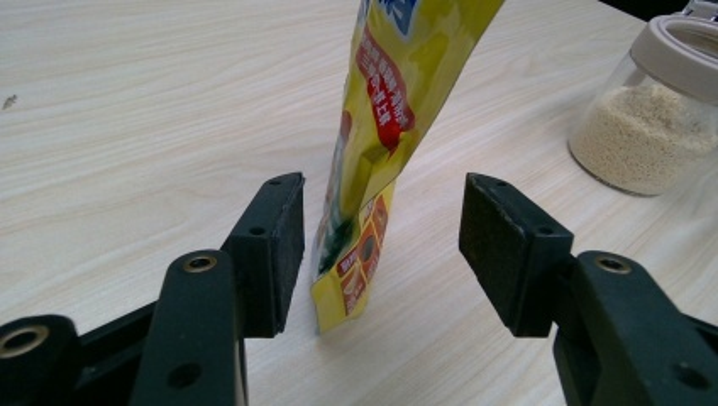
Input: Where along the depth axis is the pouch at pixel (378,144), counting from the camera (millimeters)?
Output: It's roughly 85 millimeters from the lens.
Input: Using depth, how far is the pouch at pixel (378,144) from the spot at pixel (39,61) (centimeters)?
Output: Estimated: 31.9 centimeters.
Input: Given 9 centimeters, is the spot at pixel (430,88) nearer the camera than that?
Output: yes
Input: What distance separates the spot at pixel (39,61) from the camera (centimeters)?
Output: About 27.2 centimeters from the camera.
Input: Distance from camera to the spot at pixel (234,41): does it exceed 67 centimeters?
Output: no
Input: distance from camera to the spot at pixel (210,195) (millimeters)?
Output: Approximately 211 millimeters.
